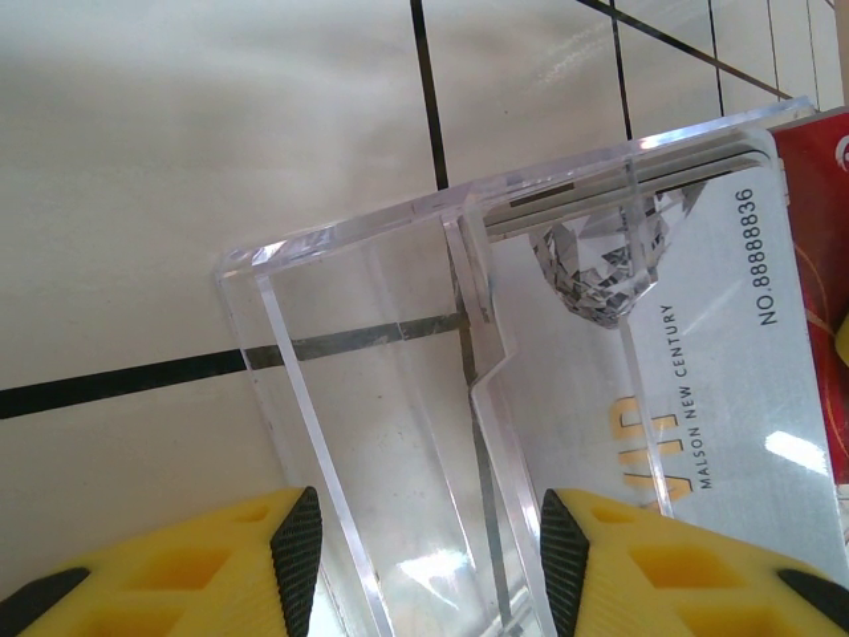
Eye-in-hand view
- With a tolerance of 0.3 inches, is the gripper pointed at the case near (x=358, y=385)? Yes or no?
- No.
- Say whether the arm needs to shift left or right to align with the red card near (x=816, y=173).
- Right.
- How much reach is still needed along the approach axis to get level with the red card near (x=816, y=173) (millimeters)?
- 41 millimeters.
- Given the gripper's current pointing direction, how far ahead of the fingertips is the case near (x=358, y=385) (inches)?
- 0.9 inches.
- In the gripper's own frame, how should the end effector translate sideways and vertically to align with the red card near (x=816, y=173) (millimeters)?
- 79 millimeters right / 52 millimeters up.
